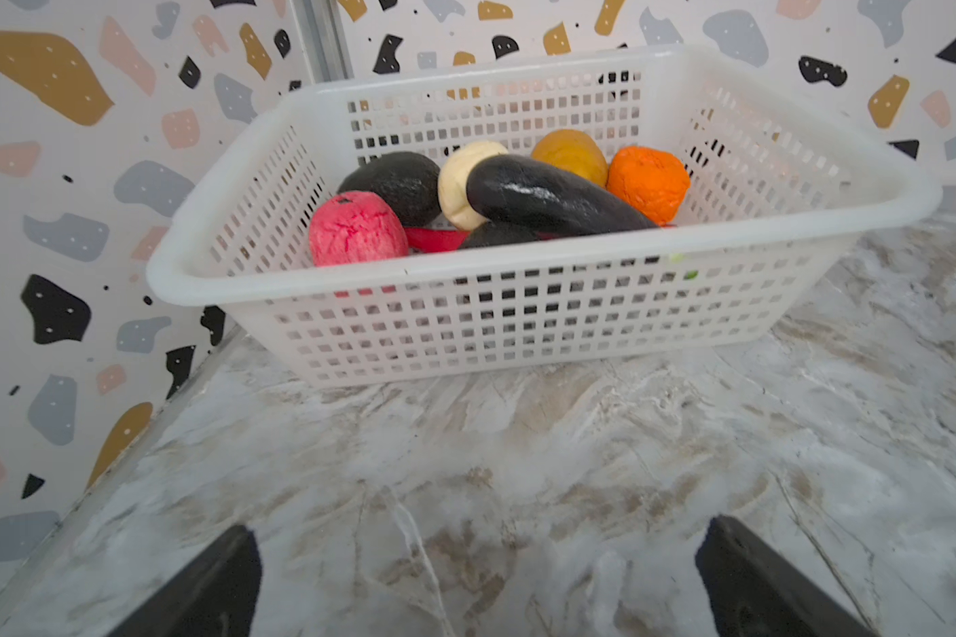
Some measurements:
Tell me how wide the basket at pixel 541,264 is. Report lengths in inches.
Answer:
Approx. 13.6 inches
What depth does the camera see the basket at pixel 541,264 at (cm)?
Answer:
Approx. 18.5 centimetres
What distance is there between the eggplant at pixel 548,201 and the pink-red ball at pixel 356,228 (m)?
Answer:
Approx. 0.126 metres
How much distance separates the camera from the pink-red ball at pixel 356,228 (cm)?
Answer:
Approx. 30.0 centimetres
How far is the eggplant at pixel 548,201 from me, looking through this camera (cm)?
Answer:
Approx. 28.3 centimetres
